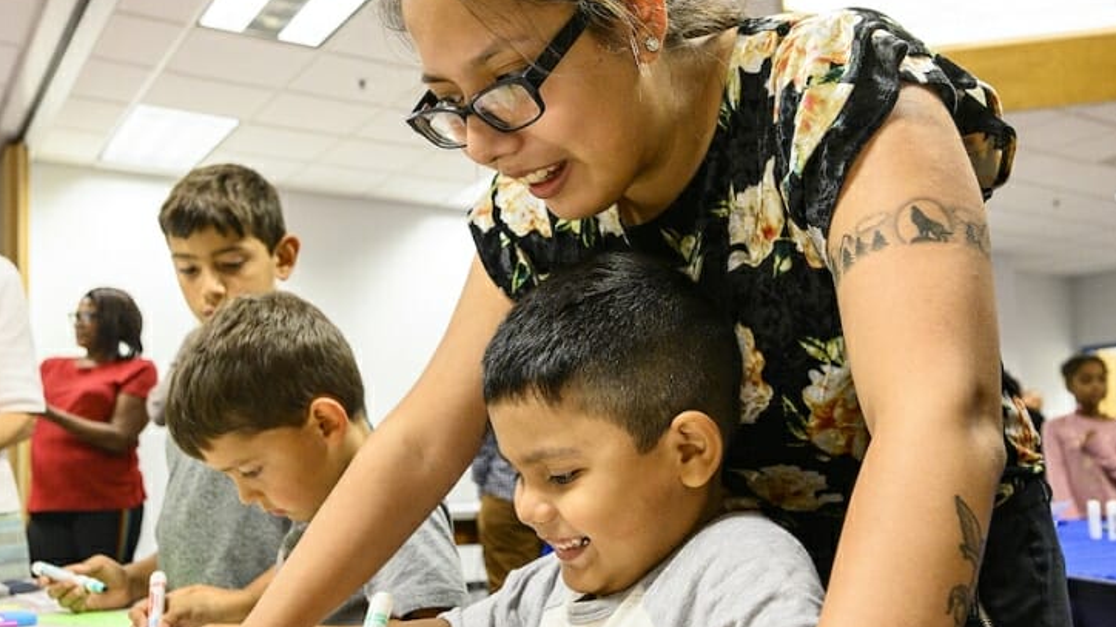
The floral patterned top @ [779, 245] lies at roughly 0.974m from the camera.
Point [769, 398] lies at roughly 1.007m from the camera.
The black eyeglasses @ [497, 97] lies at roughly 0.952m from the camera.
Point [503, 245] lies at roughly 1.180m from the camera.
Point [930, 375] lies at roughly 0.765m from the camera.
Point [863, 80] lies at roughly 0.864m from the camera.
